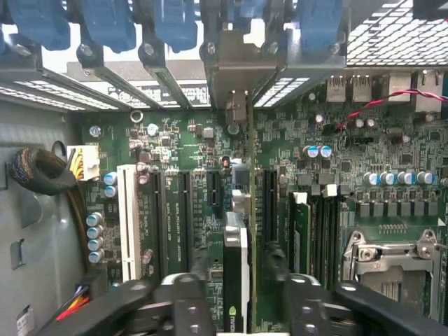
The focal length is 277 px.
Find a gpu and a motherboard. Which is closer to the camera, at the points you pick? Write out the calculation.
Gpu: at (237, 280), depth ≈ 13.4 cm
Motherboard: at (182, 139), depth ≈ 20.0 cm
Comparison: 13.4 < 20.0
Closer to the camera: gpu
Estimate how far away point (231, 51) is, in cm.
9.0
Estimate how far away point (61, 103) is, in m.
0.156
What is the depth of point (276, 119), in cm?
20.0
